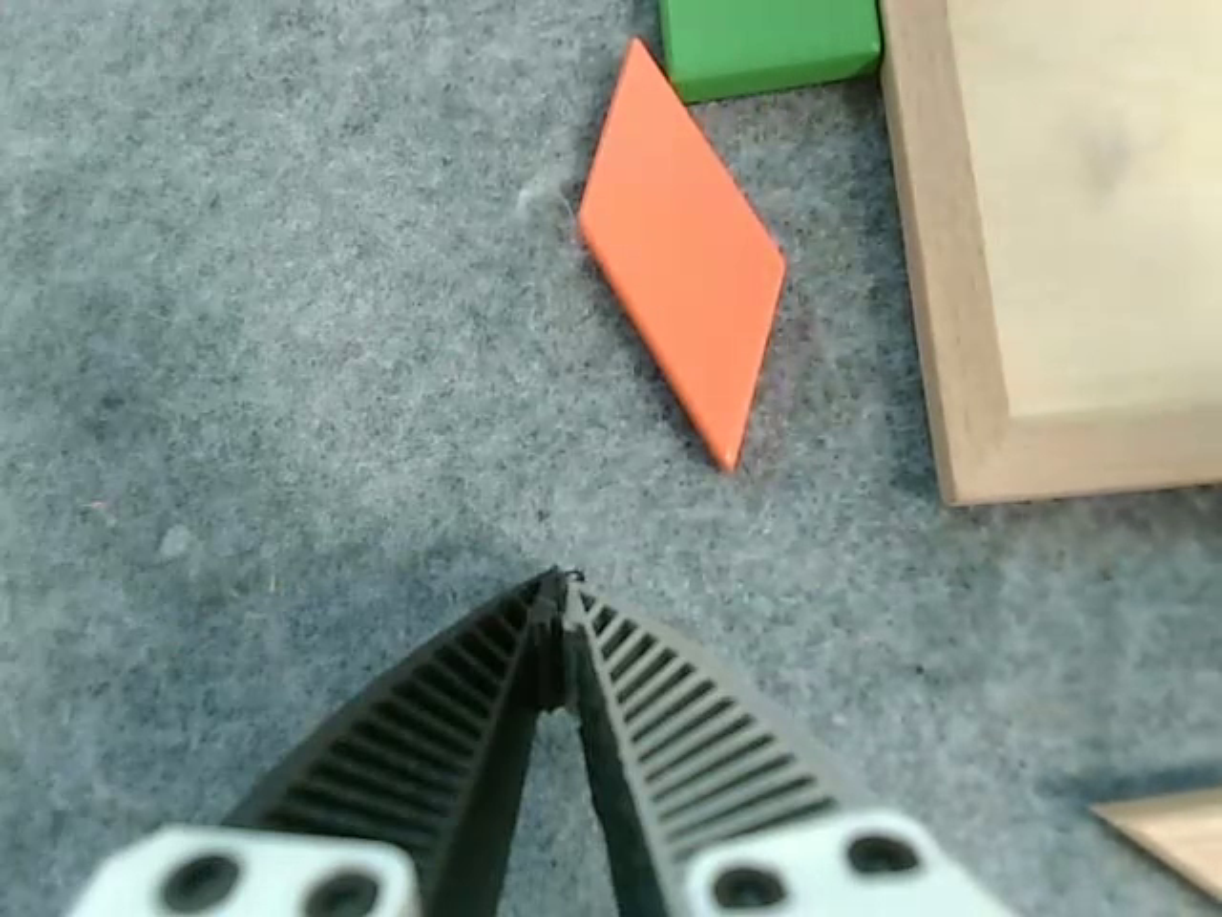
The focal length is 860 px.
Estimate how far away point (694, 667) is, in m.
0.10
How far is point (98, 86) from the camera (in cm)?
17.1
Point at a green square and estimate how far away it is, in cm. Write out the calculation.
Position in the image: (764, 41)
Edges: (663, 51), (881, 51)
Size in the image = 881 - 663 = 218 px
Real size ≈ 3.5 cm
Depth = focal length * real size / size in the image = 860 * 3.5 / 218 = 13.8 cm
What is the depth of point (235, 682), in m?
0.15
